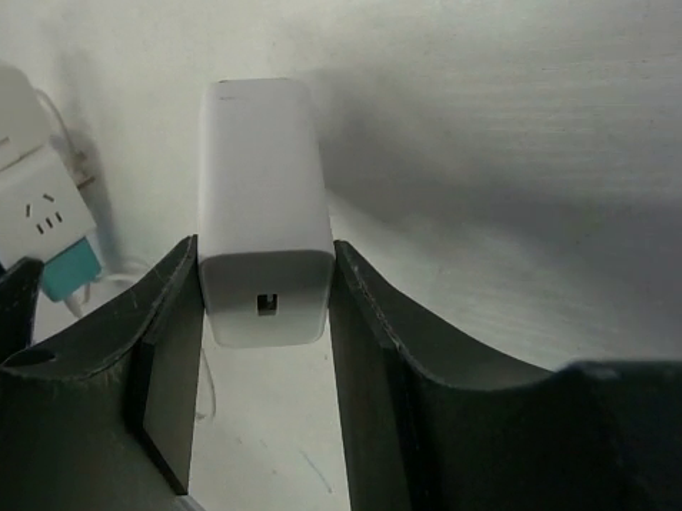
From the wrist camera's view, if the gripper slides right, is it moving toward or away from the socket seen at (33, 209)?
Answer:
away from
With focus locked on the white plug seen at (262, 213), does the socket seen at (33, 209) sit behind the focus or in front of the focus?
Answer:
behind the focus
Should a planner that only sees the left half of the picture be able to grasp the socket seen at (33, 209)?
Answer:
yes
